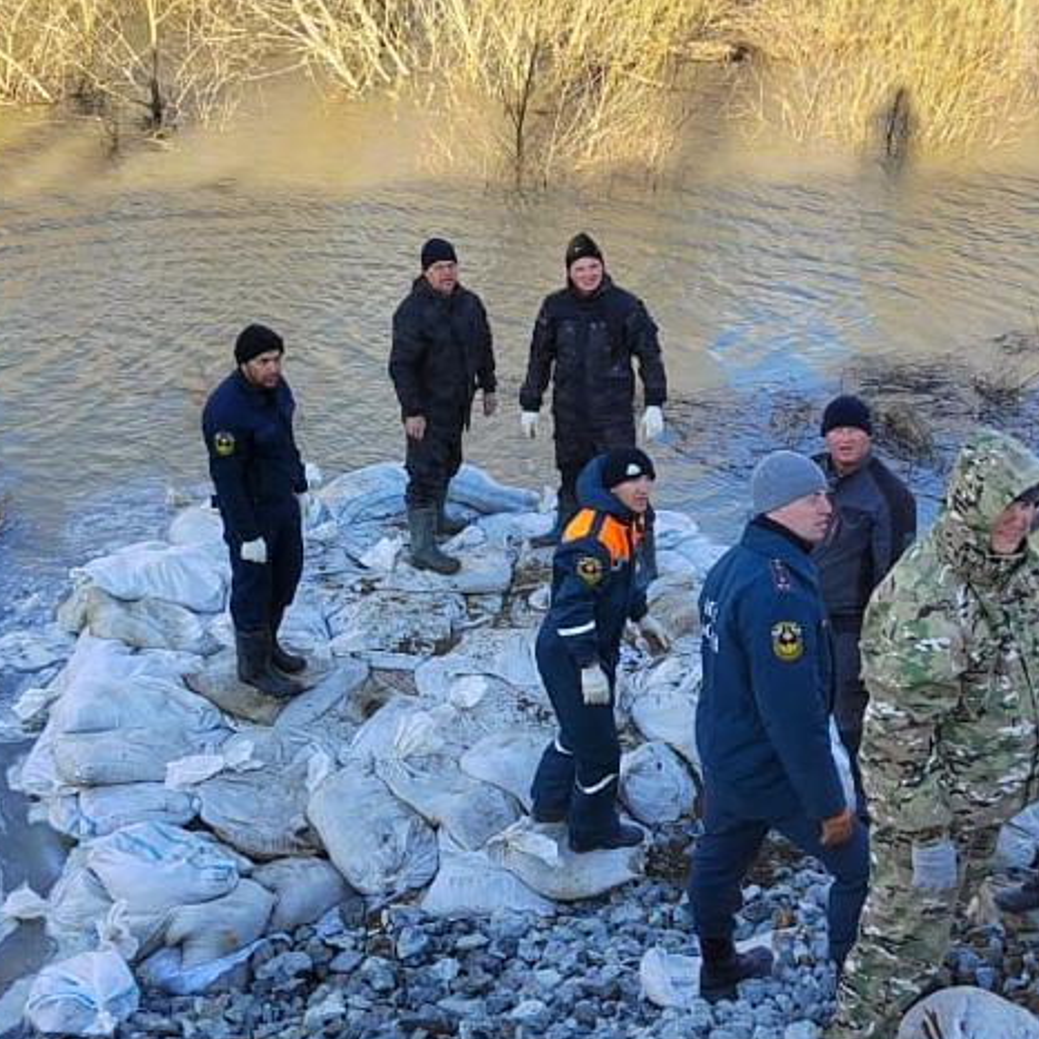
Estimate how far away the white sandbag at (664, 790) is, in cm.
564.5
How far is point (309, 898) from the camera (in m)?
5.488
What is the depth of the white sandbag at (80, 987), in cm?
485.2
